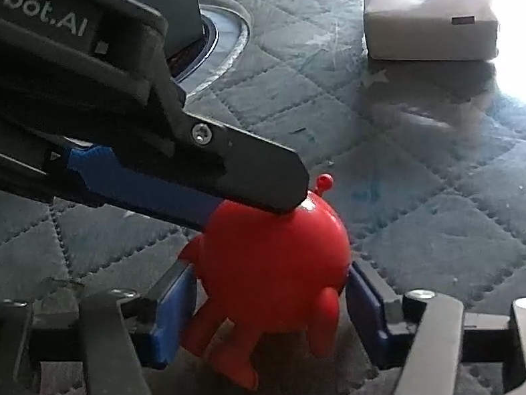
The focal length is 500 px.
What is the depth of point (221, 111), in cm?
29.5
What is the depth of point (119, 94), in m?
0.090
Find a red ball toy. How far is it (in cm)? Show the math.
Position in the image: (272, 274)
Opposite edges: (201, 306), (349, 265)
Size in the image = √((349 − 201)² + (306 − 265)²) = 154 px
Physical size ≈ 4.1 cm
Depth = focal length × physical size ÷ size in the image = 500 × 4.1 ÷ 154 = 13.3 cm
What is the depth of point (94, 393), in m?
0.061
